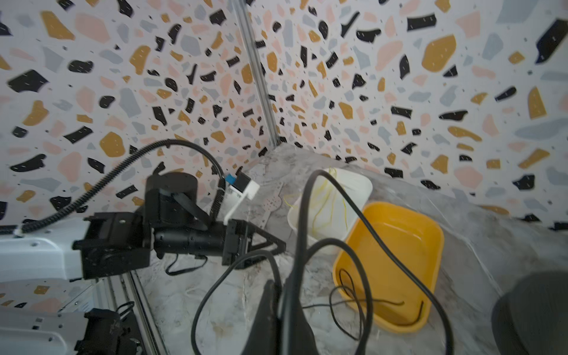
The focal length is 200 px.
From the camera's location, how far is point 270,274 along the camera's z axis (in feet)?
1.636

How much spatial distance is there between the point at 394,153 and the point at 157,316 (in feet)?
2.507

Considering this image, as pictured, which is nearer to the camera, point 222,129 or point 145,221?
point 145,221

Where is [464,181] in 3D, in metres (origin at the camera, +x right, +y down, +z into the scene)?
(0.480, 0.015, 0.516)

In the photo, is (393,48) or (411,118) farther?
(411,118)

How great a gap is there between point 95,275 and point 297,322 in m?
0.320

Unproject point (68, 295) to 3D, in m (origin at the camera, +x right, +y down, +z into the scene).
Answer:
(-0.615, 0.330, 0.582)

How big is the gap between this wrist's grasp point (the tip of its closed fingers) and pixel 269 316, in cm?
2.5

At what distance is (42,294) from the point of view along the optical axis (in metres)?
0.545

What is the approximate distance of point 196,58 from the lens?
646 mm

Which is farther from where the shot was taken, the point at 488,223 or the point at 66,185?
the point at 66,185

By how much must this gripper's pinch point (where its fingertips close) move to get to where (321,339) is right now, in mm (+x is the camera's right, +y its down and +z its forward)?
(83, 246, 291)

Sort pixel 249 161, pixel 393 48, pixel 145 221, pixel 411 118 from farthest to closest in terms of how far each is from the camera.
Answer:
pixel 249 161 → pixel 411 118 → pixel 393 48 → pixel 145 221

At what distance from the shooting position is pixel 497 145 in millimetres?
435

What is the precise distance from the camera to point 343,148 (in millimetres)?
733

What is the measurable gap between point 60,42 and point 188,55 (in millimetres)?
283

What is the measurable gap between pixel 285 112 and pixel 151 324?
2.492 ft

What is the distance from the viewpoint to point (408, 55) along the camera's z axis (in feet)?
1.488

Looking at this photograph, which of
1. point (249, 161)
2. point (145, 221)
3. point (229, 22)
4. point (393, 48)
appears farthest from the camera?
point (249, 161)

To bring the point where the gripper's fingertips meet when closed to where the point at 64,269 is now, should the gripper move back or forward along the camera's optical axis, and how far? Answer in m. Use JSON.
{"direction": "forward", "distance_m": 0.147}

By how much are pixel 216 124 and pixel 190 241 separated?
534 mm

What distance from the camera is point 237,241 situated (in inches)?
12.50

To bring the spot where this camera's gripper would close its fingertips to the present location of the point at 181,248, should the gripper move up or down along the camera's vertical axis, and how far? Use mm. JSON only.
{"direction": "down", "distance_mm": 57}

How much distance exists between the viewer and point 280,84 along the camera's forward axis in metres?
0.768

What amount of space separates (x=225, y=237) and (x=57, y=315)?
12.08 inches

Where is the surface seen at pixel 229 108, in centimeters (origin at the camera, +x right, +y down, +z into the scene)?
(-19.2, -24.2, 77.5)

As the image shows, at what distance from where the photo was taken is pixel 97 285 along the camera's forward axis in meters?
0.597
